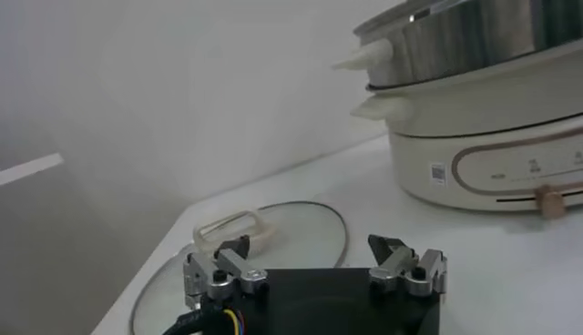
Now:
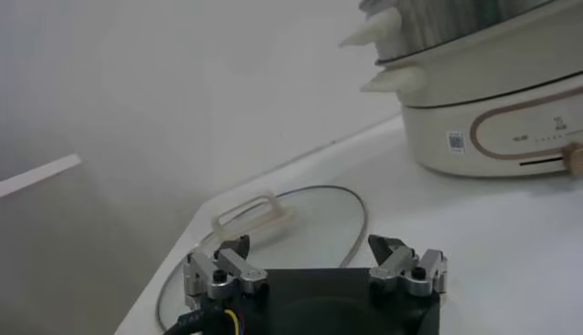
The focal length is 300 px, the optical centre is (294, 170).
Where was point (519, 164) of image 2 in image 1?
[496, 200]
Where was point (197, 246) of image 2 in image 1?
[176, 255]
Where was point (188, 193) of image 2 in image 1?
[170, 197]
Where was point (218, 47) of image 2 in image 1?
[212, 54]
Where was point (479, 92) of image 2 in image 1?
[463, 128]
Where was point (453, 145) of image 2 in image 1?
[435, 175]
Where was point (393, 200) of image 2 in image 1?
[375, 224]
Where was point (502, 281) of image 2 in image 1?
[473, 318]
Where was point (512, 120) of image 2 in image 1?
[492, 158]
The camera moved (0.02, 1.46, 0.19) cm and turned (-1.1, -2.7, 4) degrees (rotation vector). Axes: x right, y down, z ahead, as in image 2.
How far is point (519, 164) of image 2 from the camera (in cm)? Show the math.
Same point in image 1: (496, 200)
Lens distortion: small
Corrected for the turn = (496, 200) rotated by (1.1, 2.7, -4) degrees = (518, 180)
Parallax in y = 180 - 164 = 16 px
Pixels from centre = 180 - 170 = 10 px
Depth = (focal length × move down - pixels from centre × move ahead) / parallax = (300 × 1.46 - 10 × 0.19) / 16 = (438 - 1.9) / 16 = 436.1 / 16 = 27.3 cm
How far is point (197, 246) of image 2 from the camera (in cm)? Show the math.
Same point in image 1: (176, 255)
Lens distortion: small
Corrected for the turn = (176, 255) rotated by (1.1, 2.7, -4) degrees = (198, 255)
Parallax in y = 255 - 246 = 9 px, too small to triangulate
Depth by eye ≈ 49.4 cm
